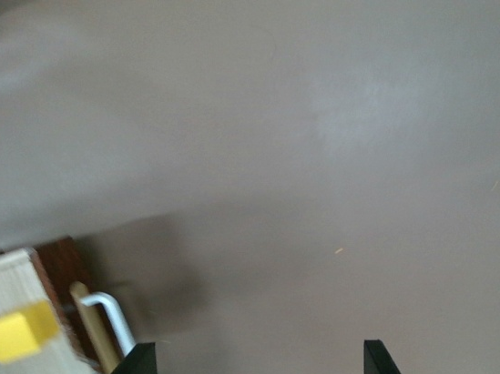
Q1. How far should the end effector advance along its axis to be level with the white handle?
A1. around 0.258 metres

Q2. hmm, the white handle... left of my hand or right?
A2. left

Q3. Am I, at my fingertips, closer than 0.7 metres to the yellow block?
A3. yes

